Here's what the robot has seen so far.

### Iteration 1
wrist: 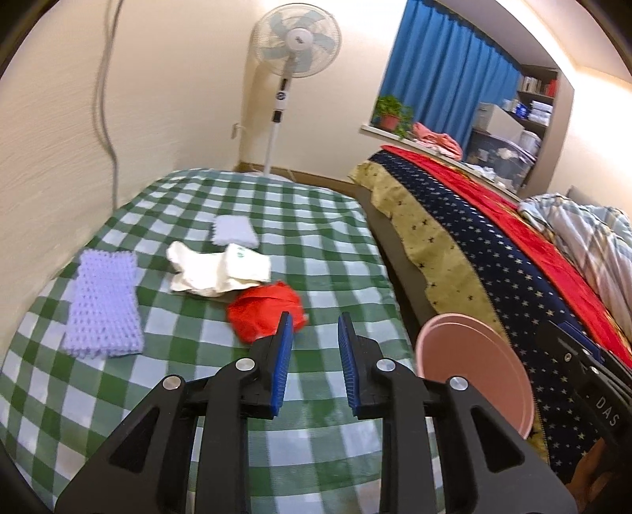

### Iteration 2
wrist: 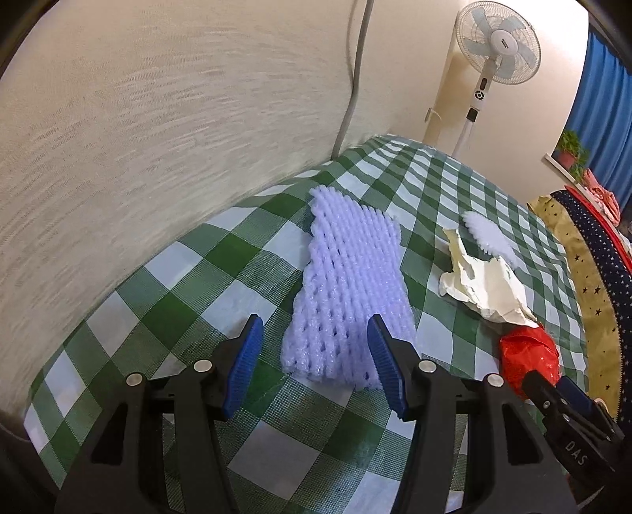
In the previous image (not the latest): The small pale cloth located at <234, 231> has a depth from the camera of 33 cm.
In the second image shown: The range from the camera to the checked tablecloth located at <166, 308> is 12 cm.
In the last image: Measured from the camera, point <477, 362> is 14 cm away.
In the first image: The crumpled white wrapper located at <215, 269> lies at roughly 28 cm from the camera.
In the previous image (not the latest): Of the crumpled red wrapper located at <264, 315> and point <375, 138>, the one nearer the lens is the crumpled red wrapper located at <264, 315>.
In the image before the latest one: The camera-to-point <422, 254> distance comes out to 62 cm.
